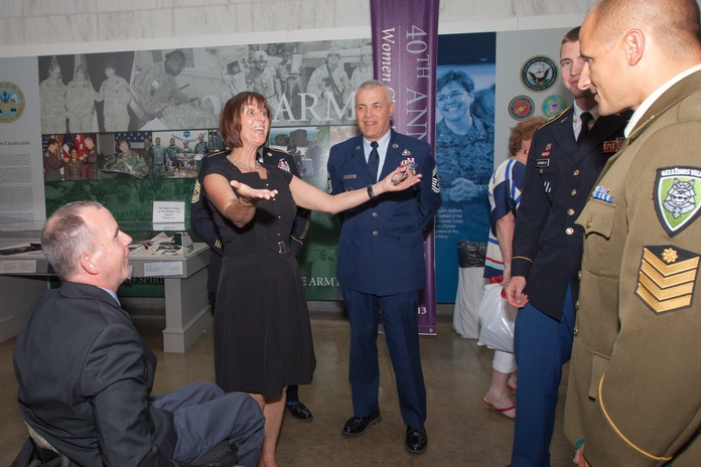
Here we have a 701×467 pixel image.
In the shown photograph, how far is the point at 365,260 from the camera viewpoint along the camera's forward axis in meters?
3.11

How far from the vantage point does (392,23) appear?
5443 mm

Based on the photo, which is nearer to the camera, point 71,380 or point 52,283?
point 71,380

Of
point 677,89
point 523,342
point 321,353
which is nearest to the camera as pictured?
point 677,89

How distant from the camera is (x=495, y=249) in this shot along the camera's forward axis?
425 centimetres

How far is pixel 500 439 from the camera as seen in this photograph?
3.30 meters

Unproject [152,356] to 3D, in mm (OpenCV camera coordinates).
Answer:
(-577, 360, 1610)

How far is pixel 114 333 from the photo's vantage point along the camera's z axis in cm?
145

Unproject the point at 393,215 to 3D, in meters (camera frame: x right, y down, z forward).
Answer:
(0.23, -0.09, 3.16)

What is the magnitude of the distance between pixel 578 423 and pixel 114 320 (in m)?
1.22

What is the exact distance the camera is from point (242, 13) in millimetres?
6130

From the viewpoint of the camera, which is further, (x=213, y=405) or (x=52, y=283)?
(x=52, y=283)

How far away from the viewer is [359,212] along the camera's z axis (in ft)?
10.5

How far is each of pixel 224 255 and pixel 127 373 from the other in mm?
1101

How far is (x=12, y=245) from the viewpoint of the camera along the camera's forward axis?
214 inches

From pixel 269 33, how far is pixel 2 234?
354cm

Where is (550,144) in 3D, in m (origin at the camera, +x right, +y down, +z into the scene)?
(0.84, -0.37, 2.50)

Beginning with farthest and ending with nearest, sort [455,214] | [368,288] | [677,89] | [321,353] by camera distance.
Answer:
[455,214], [321,353], [368,288], [677,89]

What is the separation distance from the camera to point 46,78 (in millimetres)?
6061

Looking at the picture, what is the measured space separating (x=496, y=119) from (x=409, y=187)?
306 centimetres

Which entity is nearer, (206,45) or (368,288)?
(368,288)

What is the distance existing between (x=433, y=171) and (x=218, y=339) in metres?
1.54

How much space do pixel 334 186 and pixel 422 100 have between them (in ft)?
7.60
